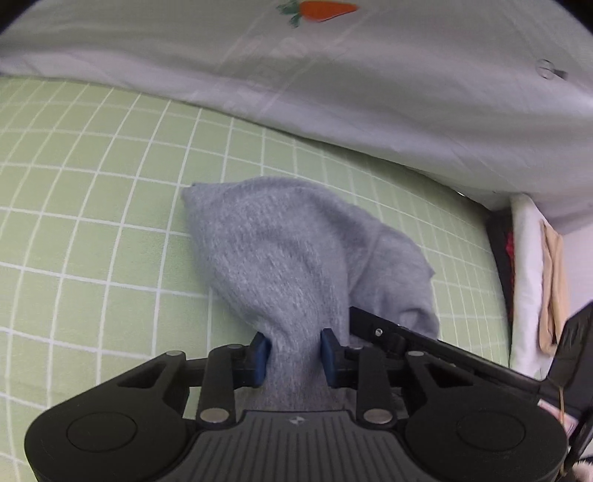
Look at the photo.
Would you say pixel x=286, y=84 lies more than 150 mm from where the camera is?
yep
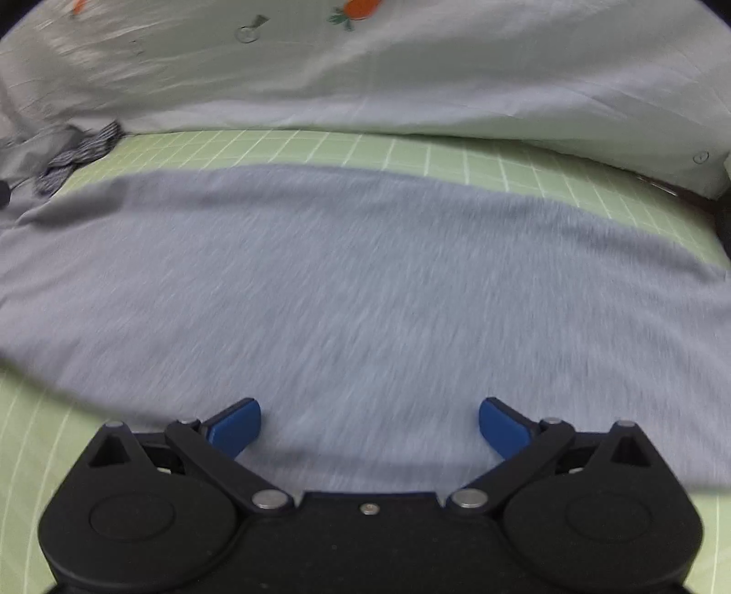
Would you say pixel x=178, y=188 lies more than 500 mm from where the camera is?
nope
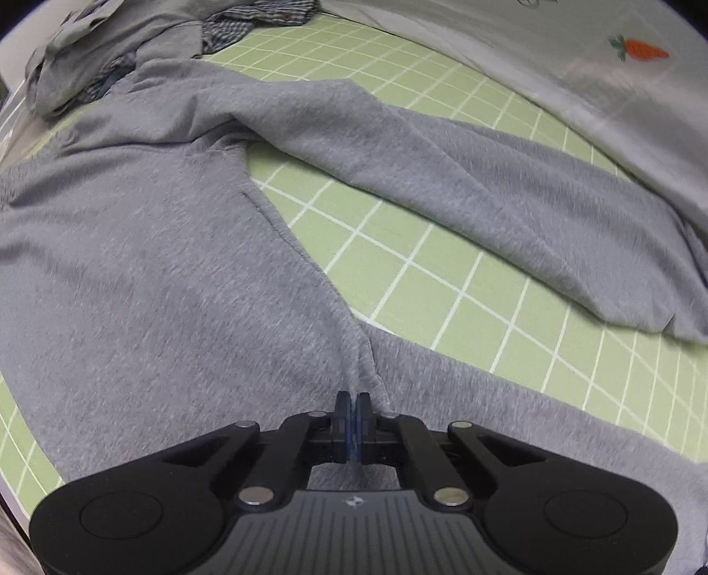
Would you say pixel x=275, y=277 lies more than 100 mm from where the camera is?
yep
